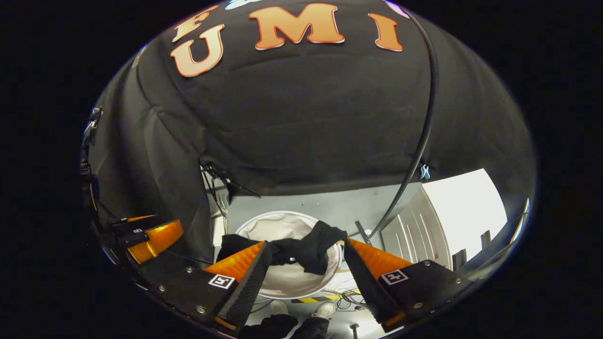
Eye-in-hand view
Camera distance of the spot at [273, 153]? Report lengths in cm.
91.3
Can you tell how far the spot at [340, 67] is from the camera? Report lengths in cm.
49.9
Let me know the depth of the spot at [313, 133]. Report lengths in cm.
80.1
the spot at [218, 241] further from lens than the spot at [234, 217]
nope
